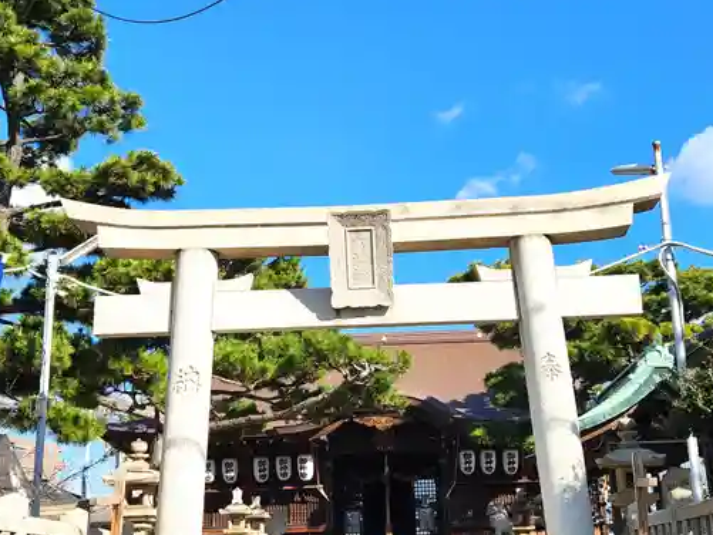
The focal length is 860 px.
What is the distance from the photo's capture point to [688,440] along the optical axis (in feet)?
42.6

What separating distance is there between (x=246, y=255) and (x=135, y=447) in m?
4.25

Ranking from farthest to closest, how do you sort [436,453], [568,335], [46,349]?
1. [436,453]
2. [568,335]
3. [46,349]

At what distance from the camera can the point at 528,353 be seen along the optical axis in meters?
9.07

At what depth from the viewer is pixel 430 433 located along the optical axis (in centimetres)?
2510

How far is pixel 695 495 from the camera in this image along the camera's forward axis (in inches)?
448

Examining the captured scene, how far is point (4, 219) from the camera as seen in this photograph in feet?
51.7

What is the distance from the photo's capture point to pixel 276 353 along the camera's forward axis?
54.4 ft

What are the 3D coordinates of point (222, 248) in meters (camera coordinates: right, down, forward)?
(-1.47, -0.21, 9.53)

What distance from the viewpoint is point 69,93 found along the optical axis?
16.0 metres

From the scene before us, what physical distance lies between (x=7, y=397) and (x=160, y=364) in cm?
341

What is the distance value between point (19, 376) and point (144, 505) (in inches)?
171

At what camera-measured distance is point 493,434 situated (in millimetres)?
20404

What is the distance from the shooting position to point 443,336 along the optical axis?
31.4 metres

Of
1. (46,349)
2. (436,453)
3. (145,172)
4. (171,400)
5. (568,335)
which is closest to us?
(171,400)

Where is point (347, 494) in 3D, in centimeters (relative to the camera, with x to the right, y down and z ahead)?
(-26, 692, 2597)

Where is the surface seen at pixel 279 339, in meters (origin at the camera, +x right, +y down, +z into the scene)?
(-1.49, 1.40, 16.74)

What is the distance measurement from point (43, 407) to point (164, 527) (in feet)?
17.6

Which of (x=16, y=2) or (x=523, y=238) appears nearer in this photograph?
(x=523, y=238)

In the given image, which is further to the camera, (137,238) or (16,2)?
(16,2)

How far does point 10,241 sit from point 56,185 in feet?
5.46

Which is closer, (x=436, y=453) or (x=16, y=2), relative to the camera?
(x=16, y=2)

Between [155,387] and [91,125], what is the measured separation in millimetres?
5346
